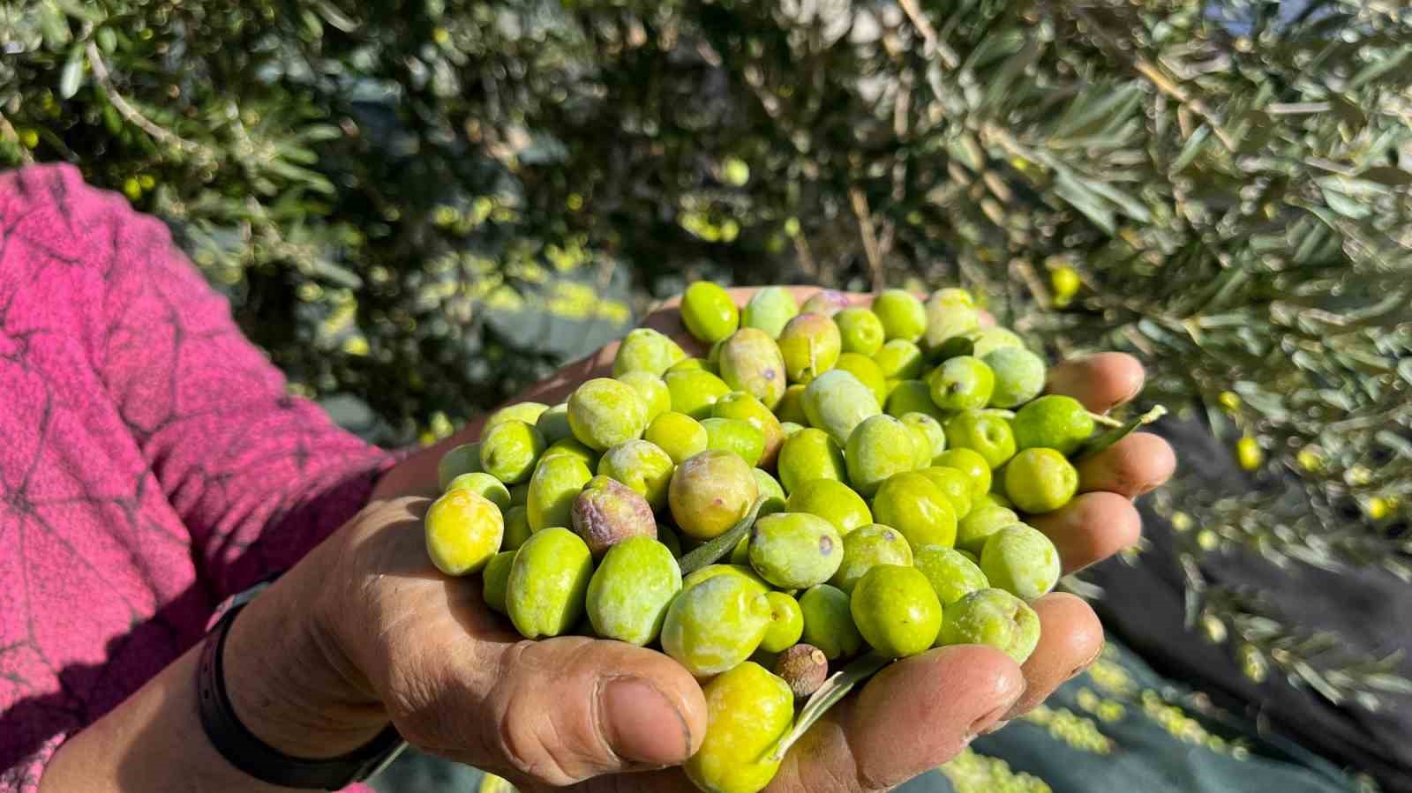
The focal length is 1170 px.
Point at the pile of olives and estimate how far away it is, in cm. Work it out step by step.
Pixel: (826, 480)
Opposite edges: (431, 553), (1080, 446)
Span in pixels = sqrt((1080 - 431)^2 + (553 - 446)^2) = 658 px
True span ≈ 15.5 cm
Distance from the camera = focal length * true span / span in pixels = 1170 * 15.5 / 658 = 27.6 cm
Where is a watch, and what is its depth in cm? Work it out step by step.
Pixel: (259, 750)
Opposite edges: (199, 662), (346, 786)
Span in pixels = sqrt((346 - 199)^2 + (786 - 662)^2) = 192 px
True span ≈ 4.8 cm
Distance from the camera = focal length * true span / span in pixels = 1170 * 4.8 / 192 = 29.2 cm
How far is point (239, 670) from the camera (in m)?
0.29
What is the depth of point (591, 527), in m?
0.25
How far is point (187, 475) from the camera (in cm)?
36.6
